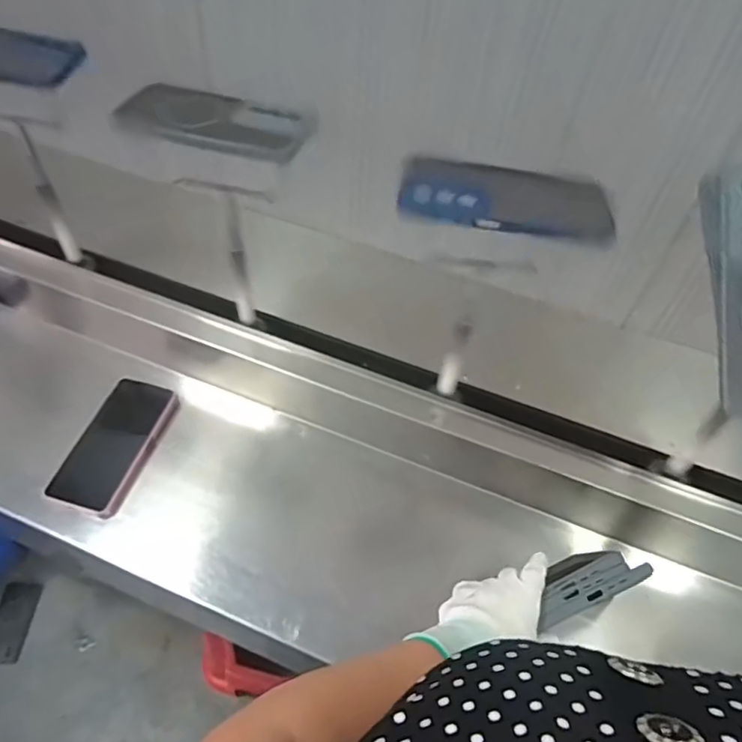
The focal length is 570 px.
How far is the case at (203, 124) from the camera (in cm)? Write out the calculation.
Endpoints: (118, 105), (304, 143)
Real size ≈ 17.0 cm
Apparent size = √((304 - 118)² + (143 - 105)²) = 190 px
Depth = focal length × real size / apparent size = 570 × 17.0 / 190 = 51.0 cm
